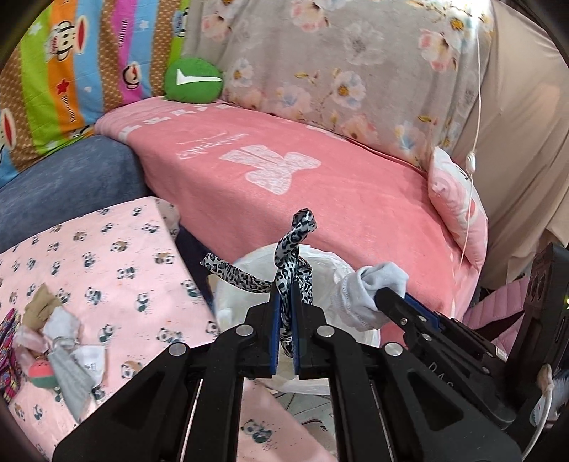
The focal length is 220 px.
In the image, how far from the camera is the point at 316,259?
1.328 feet

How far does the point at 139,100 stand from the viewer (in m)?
0.82

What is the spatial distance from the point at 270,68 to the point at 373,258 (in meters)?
1.00

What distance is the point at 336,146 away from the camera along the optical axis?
0.82m

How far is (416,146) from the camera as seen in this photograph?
0.79 meters

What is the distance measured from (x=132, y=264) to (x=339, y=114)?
0.97 metres

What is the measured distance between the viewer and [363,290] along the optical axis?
0.543 ft

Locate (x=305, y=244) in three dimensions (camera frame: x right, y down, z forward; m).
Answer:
(0.042, 0.028, 0.448)

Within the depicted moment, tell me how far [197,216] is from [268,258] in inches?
11.88

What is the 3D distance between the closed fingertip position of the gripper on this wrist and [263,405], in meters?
0.20

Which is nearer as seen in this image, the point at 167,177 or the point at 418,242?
the point at 418,242

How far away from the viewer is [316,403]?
0.77m

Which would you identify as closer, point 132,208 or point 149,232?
point 149,232

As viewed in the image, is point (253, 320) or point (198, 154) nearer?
point (253, 320)

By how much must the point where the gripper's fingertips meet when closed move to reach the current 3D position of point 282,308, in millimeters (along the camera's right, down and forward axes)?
(-1, 4, -25)

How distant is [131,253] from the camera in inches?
12.59

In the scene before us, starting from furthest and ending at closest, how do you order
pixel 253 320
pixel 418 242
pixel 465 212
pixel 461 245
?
1. pixel 461 245
2. pixel 465 212
3. pixel 418 242
4. pixel 253 320

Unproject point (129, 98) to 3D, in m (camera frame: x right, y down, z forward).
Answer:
(-0.798, -0.678, 0.756)

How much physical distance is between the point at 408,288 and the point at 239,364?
1.396 ft

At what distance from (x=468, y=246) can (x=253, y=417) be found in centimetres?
77.0

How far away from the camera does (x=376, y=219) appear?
50.0 cm

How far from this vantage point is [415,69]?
1.924 ft

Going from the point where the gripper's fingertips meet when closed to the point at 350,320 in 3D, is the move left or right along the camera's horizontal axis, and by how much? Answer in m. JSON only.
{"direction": "right", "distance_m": 0.057}

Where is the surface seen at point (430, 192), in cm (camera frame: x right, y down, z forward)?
(45.7, -12.0, 57.5)

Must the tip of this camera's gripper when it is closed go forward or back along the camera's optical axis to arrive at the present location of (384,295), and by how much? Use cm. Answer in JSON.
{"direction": "forward", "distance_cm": 2.5}

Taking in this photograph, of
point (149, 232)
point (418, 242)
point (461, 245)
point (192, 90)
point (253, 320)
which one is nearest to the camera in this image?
point (253, 320)

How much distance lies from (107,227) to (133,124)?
57.2 centimetres
